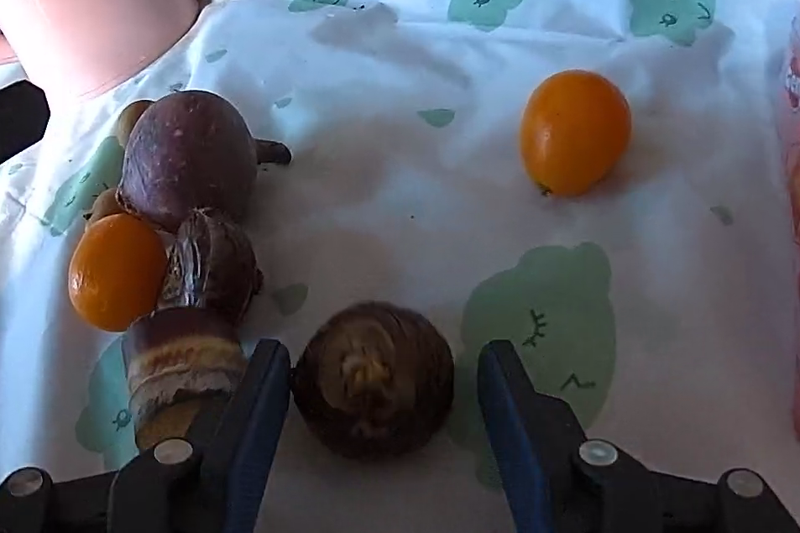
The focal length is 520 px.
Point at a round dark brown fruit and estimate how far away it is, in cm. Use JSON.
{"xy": [372, 383], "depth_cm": 10.4}
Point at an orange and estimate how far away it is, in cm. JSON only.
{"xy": [577, 117], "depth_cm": 14.0}
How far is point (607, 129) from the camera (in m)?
0.14
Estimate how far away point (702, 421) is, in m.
0.10
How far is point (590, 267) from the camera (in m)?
0.14
